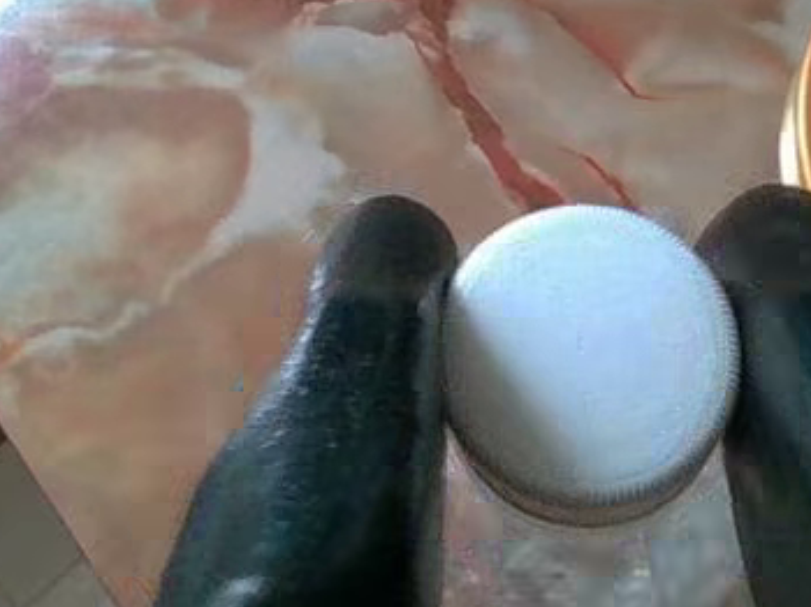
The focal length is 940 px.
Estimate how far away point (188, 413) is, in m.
0.217
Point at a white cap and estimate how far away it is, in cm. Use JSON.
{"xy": [592, 346], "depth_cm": 8.4}
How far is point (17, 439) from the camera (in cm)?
21.6
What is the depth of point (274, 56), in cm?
26.0
